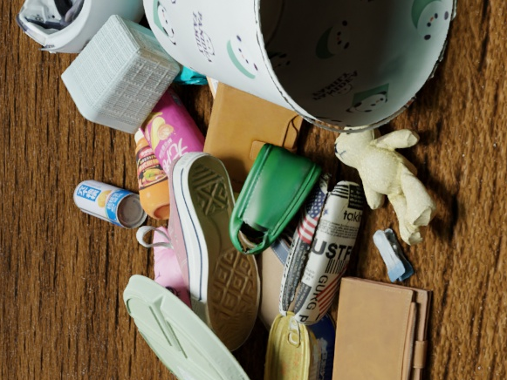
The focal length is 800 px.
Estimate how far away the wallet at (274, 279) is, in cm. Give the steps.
Edge pixels: (286, 232), (269, 328)
Physical size ≈ 11.6 cm
Apparent size = sqrt((286 - 269)^2 + (328 - 232)^2) = 97 px
Depth = focal length * physical size / apparent size = 800 * 11.6 / 97 = 95.7 cm
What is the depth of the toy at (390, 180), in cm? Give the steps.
Edge pixels: (407, 129), (408, 244)
Physical size ≈ 11.5 cm
Apparent size = sqrt((408 - 407)^2 + (244 - 129)^2) = 115 px
Depth = focal length * physical size / apparent size = 800 * 11.5 / 115 = 80.0 cm
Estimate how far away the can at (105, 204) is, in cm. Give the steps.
Edge pixels: (74, 190), (146, 216)
Physical size ≈ 11.7 cm
Apparent size = sqrt((146 - 74)^2 + (216 - 190)^2) = 77 px
Depth = focal length * physical size / apparent size = 800 * 11.7 / 77 = 121.6 cm
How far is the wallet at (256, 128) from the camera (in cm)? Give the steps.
Edge pixels: (233, 87), (234, 192)
Physical size ≈ 12.2 cm
Apparent size = sqrt((234 - 233)^2 + (192 - 87)^2) = 105 px
Depth = focal length * physical size / apparent size = 800 * 12.2 / 105 = 93.0 cm
